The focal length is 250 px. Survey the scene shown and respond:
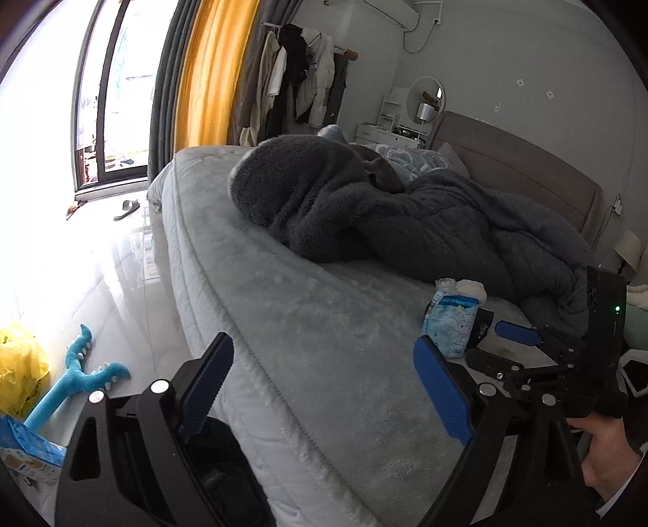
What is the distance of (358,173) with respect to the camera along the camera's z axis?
41.5 centimetres

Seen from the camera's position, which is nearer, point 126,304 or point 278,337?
point 278,337

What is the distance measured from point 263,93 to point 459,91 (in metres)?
1.74

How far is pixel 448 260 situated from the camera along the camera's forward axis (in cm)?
38.0

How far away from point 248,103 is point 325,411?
5.774ft

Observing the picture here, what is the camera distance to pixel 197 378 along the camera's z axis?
7.5 centimetres

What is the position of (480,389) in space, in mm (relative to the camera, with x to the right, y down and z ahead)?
(55, 42, 67)

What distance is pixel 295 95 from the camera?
1600mm

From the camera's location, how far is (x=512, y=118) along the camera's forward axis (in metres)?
1.32

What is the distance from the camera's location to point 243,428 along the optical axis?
20.8 centimetres

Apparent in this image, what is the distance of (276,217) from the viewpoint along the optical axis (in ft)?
1.22

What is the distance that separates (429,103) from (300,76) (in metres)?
1.33

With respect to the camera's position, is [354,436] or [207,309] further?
[207,309]

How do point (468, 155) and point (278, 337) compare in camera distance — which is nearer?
point (278, 337)

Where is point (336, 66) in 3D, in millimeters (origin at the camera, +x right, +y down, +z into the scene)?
(116, -1626, 1516)

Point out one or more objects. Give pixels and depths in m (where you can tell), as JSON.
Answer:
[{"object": "padded brown headboard", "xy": [519, 170], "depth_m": 1.300}, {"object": "turquoise plush toy", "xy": [77, 377]}, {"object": "round mirror", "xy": [425, 99]}, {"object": "dark-framed glass door", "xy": [105, 101]}, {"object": "yellow curtain", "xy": [211, 73], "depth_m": 1.192}, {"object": "pale tiled floor", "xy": [122, 284], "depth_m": 0.764}]

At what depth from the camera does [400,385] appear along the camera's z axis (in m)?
0.21

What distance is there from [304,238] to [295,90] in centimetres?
179.0
